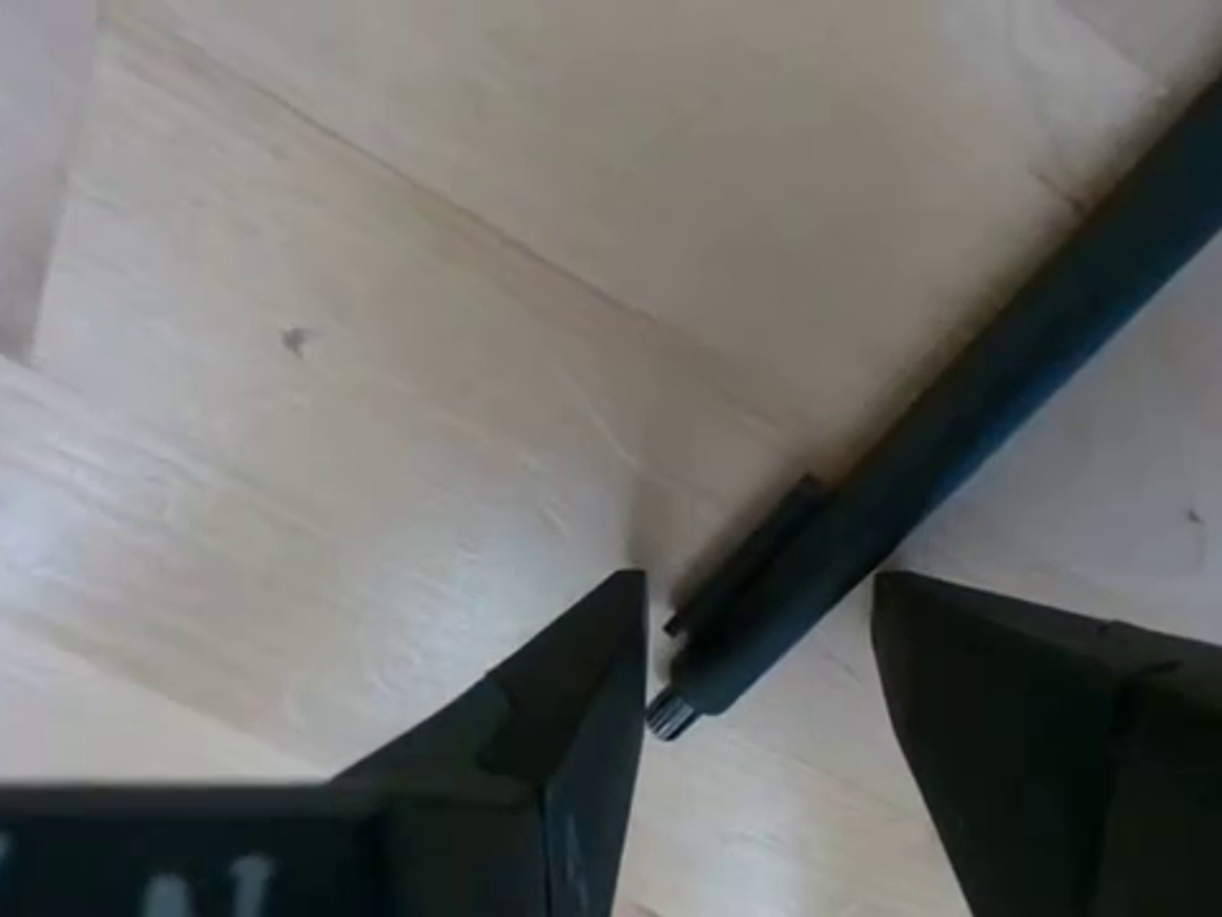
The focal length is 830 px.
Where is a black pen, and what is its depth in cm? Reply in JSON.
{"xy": [1029, 334], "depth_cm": 8.4}
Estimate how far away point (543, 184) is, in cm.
8.2
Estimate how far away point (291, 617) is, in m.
0.113
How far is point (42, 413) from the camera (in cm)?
10.0
